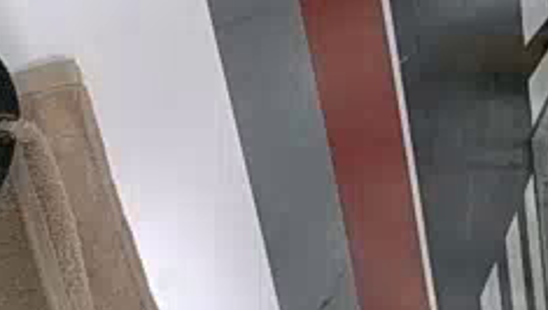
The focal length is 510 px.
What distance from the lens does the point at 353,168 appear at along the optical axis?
2484 millimetres

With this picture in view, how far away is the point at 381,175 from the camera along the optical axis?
9.055ft

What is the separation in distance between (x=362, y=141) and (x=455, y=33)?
1807mm

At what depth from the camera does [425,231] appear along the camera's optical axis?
3.314 metres

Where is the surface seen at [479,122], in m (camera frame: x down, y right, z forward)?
(-0.274, 1.625, 4.405)

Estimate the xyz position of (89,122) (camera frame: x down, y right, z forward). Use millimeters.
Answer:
(-20, -116, 304)

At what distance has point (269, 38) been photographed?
189.6 centimetres

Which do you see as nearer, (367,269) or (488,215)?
(367,269)

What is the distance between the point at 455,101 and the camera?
389.0cm

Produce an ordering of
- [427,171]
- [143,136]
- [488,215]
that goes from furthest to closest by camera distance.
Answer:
1. [488,215]
2. [427,171]
3. [143,136]

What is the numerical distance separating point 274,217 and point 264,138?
29.8cm

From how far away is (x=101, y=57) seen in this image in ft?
1.064

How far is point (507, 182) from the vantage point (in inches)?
204.25

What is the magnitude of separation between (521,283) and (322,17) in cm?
439.4

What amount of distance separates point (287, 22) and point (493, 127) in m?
3.345

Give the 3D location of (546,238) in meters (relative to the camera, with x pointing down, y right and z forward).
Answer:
(0.972, 3.148, 6.609)

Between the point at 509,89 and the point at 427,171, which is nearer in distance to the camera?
the point at 427,171

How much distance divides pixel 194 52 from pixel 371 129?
7.676ft

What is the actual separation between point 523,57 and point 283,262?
4.952 metres

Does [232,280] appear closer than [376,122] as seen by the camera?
Yes

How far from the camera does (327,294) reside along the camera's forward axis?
2.268 meters

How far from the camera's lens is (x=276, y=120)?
6.354ft

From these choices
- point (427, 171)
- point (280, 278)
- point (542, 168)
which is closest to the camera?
point (280, 278)
